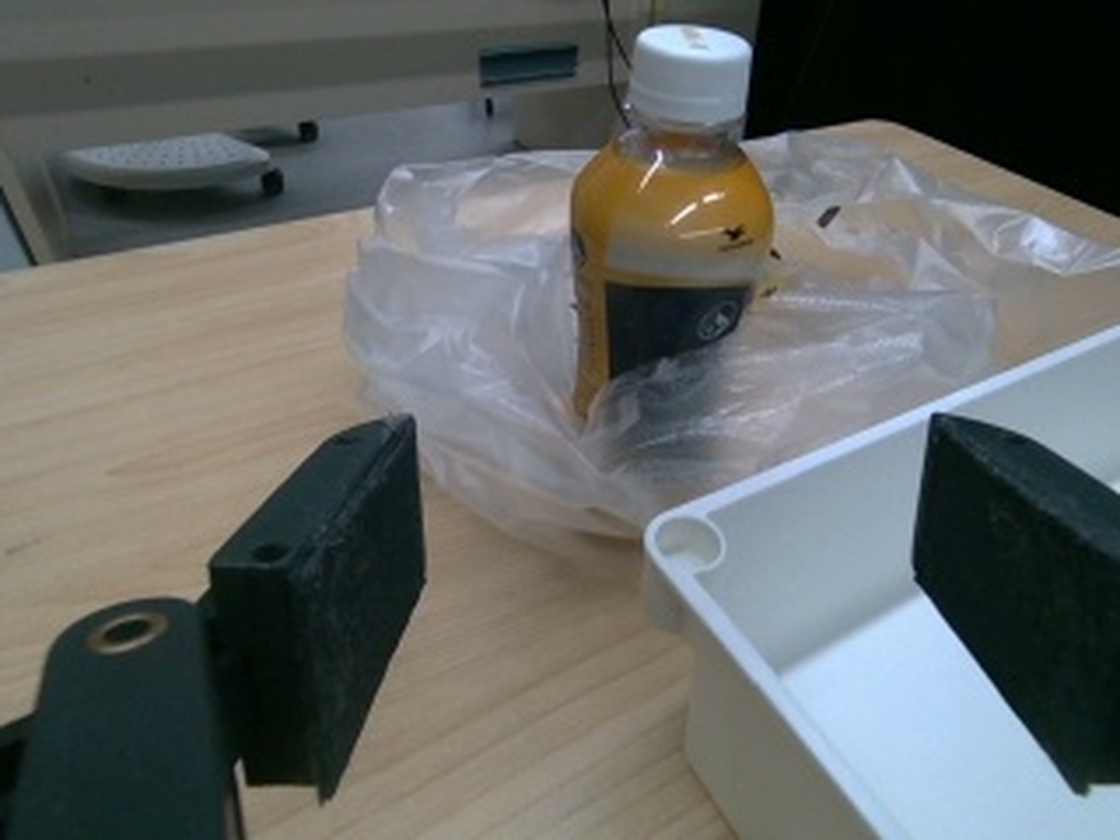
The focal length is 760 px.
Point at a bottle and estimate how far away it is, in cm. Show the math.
Location: (670, 201)
Opposite edges: (572, 222), (771, 222)
Size in the image = 771 - 572 = 199 px
True size ≈ 5.4 cm
Distance from the camera = focal length · true size / size in the image = 760 · 5.4 / 199 = 20.6 cm
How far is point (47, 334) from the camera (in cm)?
35.2
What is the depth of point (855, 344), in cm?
21.5
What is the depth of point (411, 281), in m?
0.242
